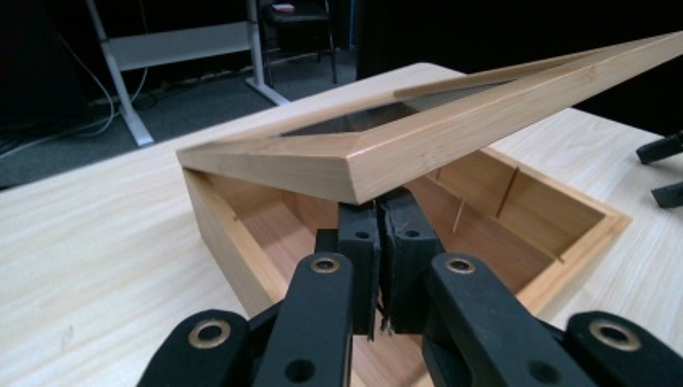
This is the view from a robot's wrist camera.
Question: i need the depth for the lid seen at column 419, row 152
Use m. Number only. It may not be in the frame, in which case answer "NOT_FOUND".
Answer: 0.094

